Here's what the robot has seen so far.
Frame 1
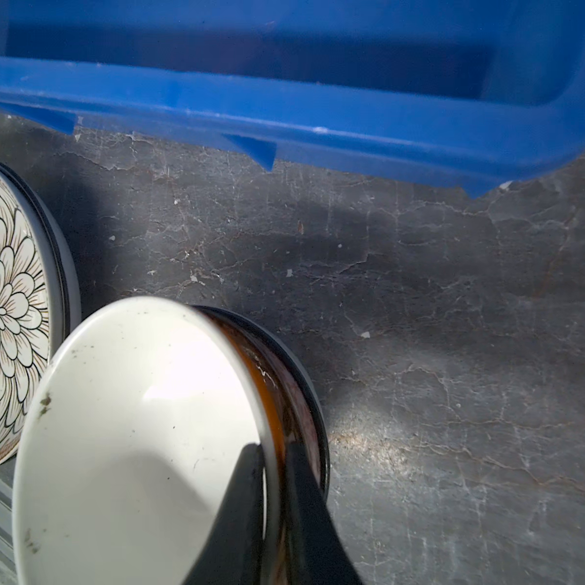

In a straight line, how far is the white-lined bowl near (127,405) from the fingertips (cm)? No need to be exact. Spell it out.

Nine centimetres

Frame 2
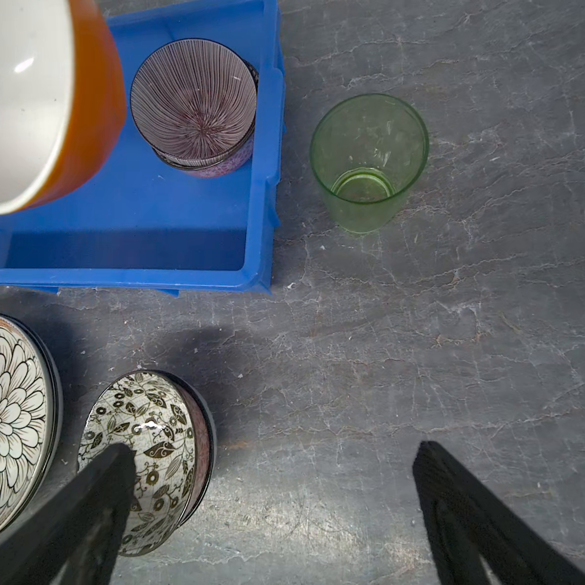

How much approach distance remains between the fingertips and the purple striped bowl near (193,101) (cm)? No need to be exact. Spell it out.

Thirty-one centimetres

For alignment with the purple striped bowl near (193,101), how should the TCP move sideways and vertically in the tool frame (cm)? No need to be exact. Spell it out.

Left: eight centimetres, then up: nine centimetres

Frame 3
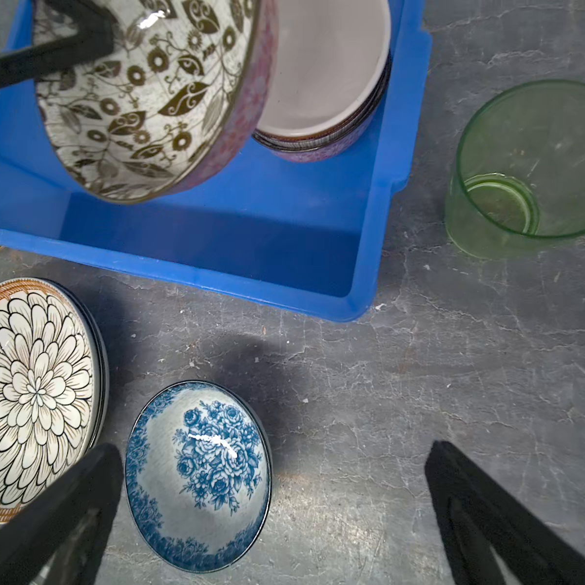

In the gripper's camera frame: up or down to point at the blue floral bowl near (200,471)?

Down

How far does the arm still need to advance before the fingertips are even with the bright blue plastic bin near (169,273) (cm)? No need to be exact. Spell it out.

Thirteen centimetres

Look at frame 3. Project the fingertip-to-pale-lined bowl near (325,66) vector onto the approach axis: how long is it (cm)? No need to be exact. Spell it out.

Twenty-two centimetres

